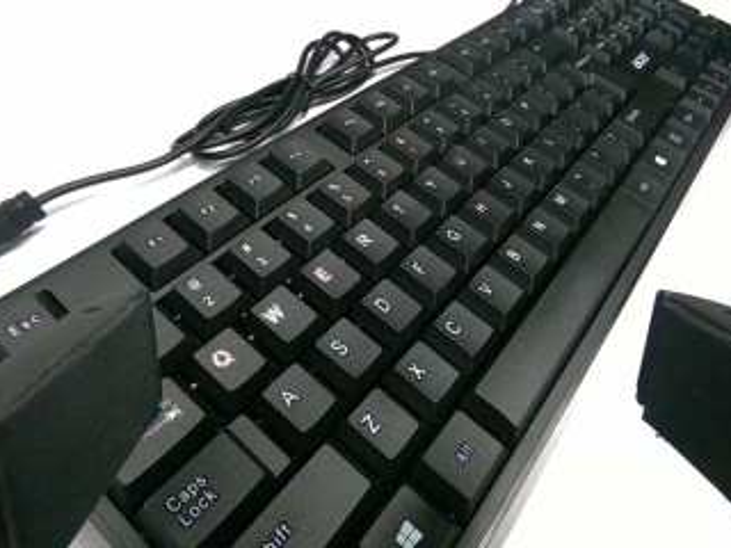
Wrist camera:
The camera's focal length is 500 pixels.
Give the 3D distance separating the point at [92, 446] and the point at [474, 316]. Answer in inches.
Approx. 4.1 inches
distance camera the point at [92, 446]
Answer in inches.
Approx. 2.7 inches
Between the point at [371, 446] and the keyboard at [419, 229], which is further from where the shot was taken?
The keyboard at [419, 229]
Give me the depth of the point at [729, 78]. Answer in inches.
Approx. 10.9 inches
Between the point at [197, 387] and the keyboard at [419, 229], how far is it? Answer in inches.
Approx. 3.3 inches
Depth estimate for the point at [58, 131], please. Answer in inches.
Approx. 7.4 inches
